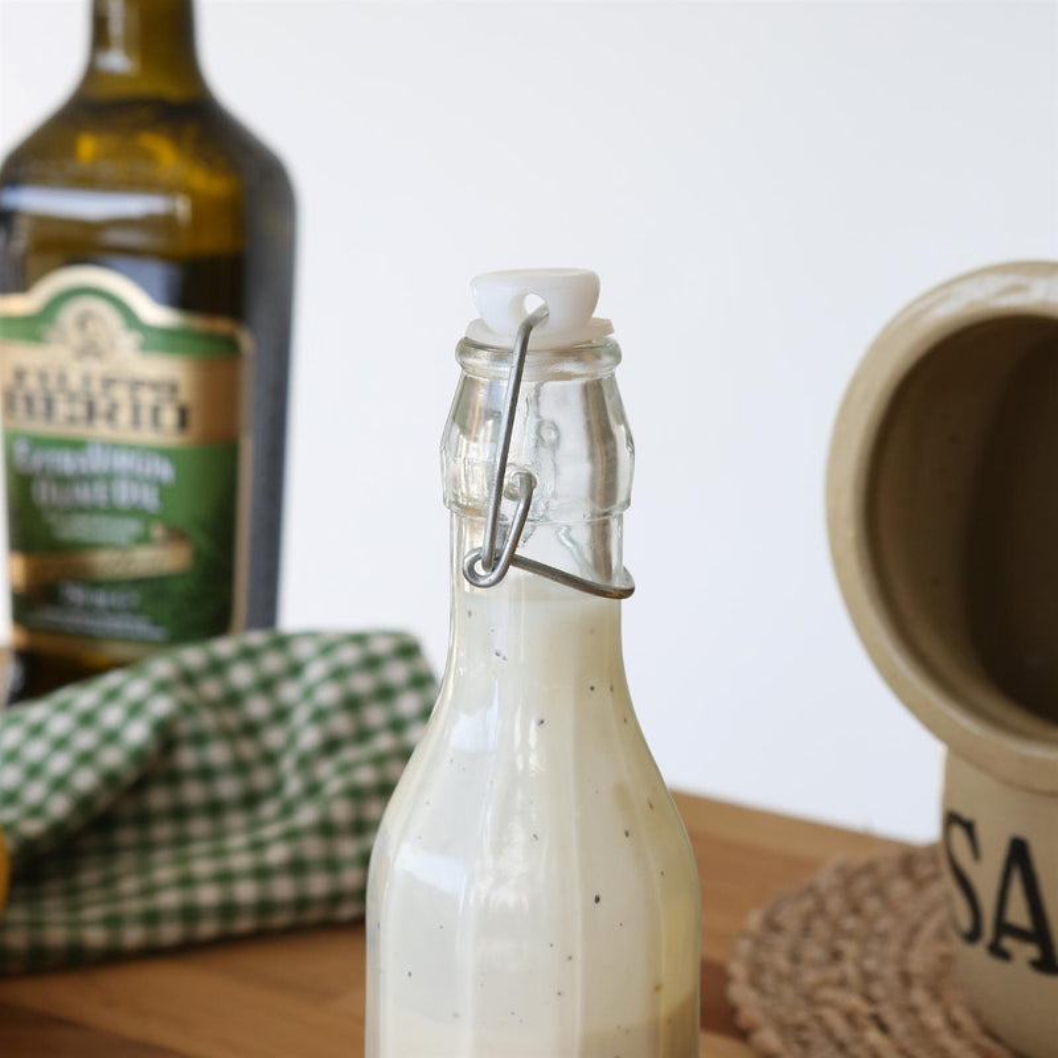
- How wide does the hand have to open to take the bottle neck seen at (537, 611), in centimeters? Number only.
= 3.6
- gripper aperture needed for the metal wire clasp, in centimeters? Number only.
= 2.8
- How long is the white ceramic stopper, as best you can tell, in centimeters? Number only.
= 2.5
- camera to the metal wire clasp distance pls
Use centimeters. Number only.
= 44.5
